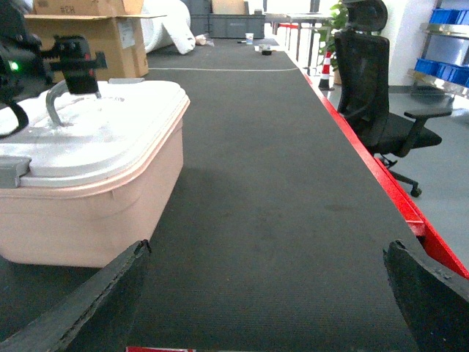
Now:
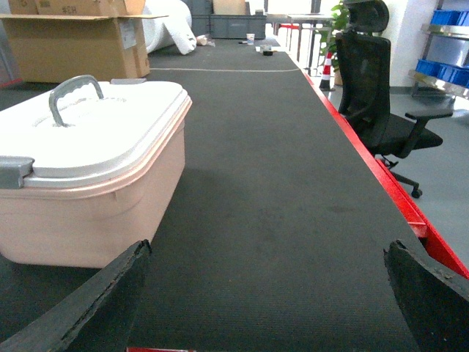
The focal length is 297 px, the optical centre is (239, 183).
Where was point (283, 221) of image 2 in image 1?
[282, 220]
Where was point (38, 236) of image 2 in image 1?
[36, 236]
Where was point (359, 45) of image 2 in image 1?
[358, 45]
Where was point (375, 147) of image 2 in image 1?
[374, 146]
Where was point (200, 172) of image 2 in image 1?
[198, 172]
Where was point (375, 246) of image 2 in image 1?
[374, 245]
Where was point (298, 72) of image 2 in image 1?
[297, 72]
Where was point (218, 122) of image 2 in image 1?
[216, 122]
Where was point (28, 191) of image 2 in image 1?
[25, 191]
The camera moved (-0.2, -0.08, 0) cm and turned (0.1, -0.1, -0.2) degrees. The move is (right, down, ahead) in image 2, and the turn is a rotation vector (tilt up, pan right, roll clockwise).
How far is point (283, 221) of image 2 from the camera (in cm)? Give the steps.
Same point in image 1: (282, 220)
Lens distortion: small
With the camera's turn undone = (282, 220) rotated by (-0.1, 0.1, 0.2) degrees = (282, 221)
Disparity in x = 282 - 283 = -1 px, too small to triangulate
Depth by eye ≈ 46.2 cm
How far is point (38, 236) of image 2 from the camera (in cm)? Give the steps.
Same point in image 1: (36, 236)
Lens distortion: small
With the camera's turn undone = (36, 236) rotated by (-0.1, 0.1, 0.2) degrees = (37, 236)
Disparity in x = 37 - 38 = -1 px, too small to triangulate
Depth by eye ≈ 32.8 cm
